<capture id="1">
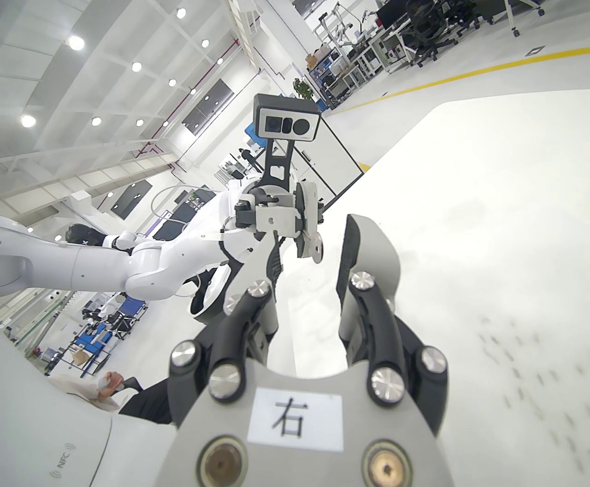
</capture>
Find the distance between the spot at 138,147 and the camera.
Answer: around 6.09 m
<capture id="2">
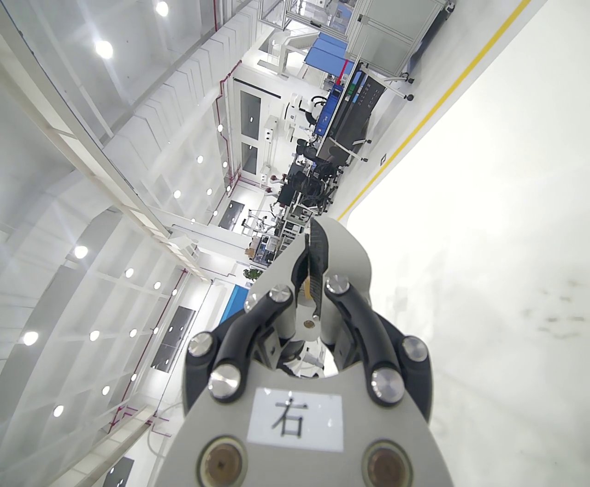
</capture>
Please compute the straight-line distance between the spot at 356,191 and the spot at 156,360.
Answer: around 6.52 m
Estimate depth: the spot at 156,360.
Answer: around 5.46 m
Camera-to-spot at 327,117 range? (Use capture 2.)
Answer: around 3.02 m
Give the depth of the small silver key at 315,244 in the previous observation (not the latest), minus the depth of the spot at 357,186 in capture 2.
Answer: -3.14 m
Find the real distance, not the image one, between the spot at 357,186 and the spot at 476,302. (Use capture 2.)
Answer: around 3.34 m
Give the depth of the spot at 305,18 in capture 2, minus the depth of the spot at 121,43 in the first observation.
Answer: -0.92 m
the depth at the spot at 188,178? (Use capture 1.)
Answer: around 6.66 m
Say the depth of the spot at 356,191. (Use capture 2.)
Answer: around 3.41 m
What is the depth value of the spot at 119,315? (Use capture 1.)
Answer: around 5.02 m
